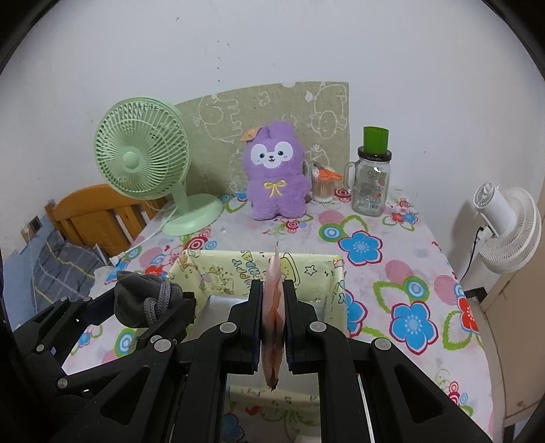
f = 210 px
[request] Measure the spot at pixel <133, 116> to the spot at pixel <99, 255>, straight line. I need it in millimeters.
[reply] Estimated: 824 mm.
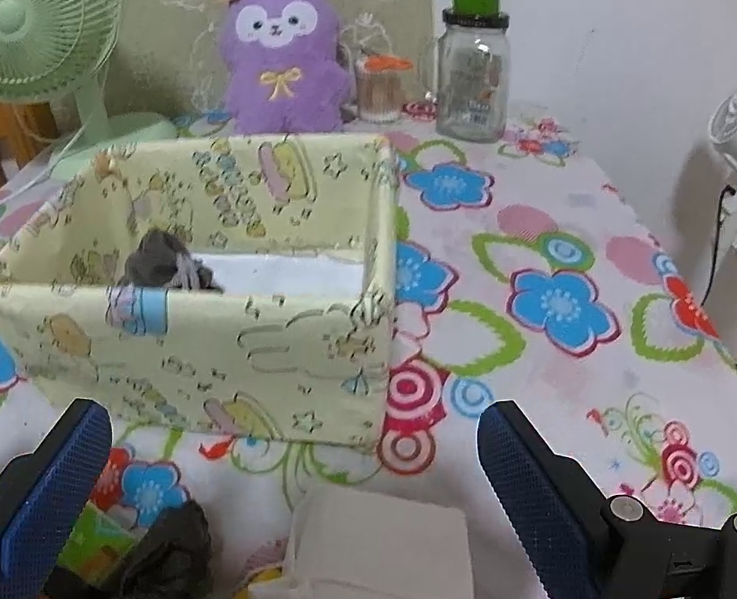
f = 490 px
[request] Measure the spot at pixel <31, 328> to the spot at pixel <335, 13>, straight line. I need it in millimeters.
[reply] Estimated: 478 mm.
